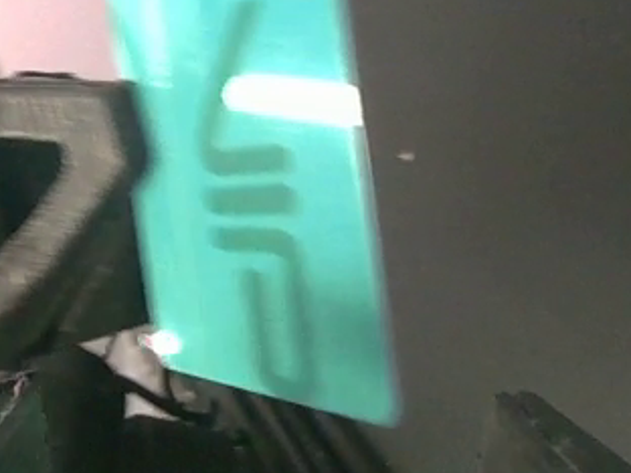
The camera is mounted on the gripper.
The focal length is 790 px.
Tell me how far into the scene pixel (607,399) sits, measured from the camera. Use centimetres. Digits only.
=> 25.4
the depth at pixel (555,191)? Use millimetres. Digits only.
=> 295
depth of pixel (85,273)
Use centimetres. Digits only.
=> 15.1
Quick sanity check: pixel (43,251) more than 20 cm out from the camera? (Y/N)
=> N
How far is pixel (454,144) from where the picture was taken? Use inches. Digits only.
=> 14.0
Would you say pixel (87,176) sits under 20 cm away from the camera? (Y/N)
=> Y
